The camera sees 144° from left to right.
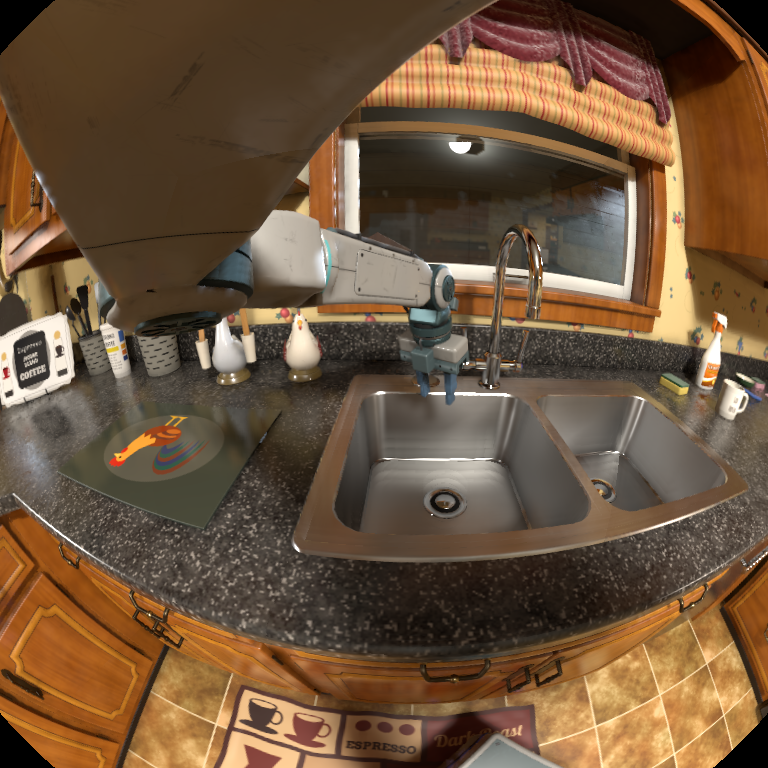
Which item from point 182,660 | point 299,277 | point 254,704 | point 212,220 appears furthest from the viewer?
point 182,660

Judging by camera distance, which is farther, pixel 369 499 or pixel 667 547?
pixel 369 499

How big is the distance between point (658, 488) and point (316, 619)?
31.06 inches

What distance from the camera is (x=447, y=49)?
0.41 metres

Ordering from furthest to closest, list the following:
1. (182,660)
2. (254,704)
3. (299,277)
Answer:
(182,660)
(254,704)
(299,277)

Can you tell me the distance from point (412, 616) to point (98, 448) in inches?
25.27

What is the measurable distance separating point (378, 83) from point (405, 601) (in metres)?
0.33

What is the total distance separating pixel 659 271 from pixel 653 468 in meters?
0.63

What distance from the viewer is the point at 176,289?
10.9cm

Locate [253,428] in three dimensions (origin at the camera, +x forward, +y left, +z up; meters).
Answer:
(0.520, 0.239, -0.081)

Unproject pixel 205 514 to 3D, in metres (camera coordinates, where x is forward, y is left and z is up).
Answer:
(0.324, 0.232, -0.170)

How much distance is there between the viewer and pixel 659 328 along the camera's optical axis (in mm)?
746

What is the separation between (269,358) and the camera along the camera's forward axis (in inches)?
34.25

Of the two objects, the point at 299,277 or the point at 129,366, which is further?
the point at 129,366

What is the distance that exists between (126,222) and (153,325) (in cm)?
9.4

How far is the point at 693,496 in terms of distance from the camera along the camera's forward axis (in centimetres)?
28.6

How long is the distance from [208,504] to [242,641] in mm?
269

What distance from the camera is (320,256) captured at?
0.22 m

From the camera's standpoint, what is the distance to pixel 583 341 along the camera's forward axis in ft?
2.55

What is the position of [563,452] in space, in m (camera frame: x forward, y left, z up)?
(0.441, -0.301, -0.115)

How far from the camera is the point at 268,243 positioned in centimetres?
18.2

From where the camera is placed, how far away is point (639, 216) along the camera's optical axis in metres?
0.65
